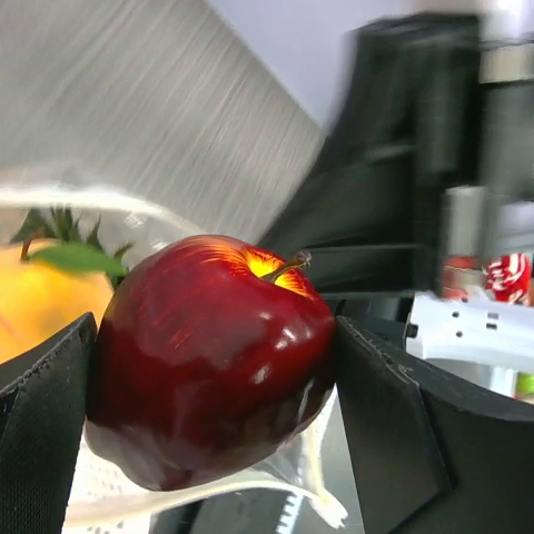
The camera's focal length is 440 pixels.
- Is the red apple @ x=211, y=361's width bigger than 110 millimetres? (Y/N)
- N.
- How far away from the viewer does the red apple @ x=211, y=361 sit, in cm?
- Around 11.5 centimetres.
